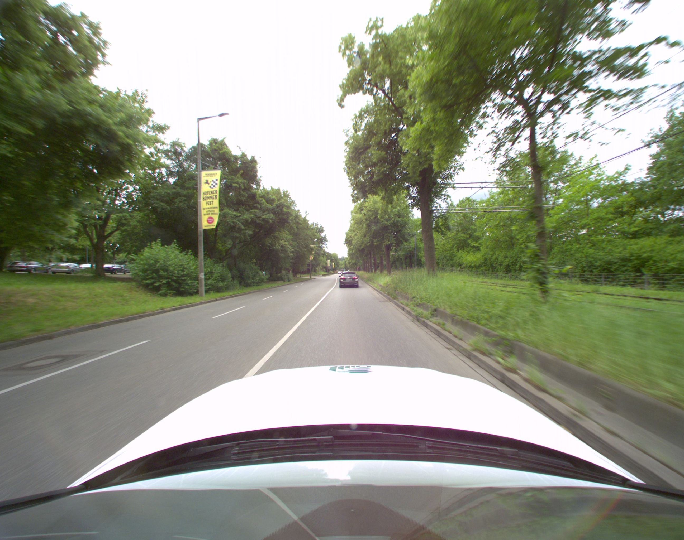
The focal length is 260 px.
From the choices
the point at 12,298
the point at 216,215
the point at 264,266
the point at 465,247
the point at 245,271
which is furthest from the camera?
the point at 465,247

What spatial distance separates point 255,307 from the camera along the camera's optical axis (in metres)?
11.5

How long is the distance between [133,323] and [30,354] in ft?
11.3

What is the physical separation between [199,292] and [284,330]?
13309 mm

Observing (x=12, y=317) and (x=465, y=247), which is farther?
(x=465, y=247)

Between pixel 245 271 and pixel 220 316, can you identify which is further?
pixel 245 271

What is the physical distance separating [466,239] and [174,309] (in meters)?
45.0

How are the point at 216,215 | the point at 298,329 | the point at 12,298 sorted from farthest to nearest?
the point at 216,215, the point at 12,298, the point at 298,329

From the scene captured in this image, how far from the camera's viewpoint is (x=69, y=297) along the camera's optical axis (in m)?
11.0

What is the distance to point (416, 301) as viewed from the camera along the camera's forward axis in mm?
9415

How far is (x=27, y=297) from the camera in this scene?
976cm

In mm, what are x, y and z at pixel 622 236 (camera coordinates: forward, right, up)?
(18814, 20288, 2321)

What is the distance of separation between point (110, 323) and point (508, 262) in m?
34.0

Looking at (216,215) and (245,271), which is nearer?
(216,215)

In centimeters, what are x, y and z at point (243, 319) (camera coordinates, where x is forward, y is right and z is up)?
(843, -339, -165)

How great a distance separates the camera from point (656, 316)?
3250 millimetres

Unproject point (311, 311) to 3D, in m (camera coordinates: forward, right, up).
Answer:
(9.74, -1.34, -1.63)

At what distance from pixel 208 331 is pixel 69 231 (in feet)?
26.5

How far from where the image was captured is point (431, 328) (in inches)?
255

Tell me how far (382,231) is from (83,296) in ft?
74.8

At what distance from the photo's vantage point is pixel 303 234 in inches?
1864

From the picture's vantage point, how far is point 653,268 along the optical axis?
15580 millimetres

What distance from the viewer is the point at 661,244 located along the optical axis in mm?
14838
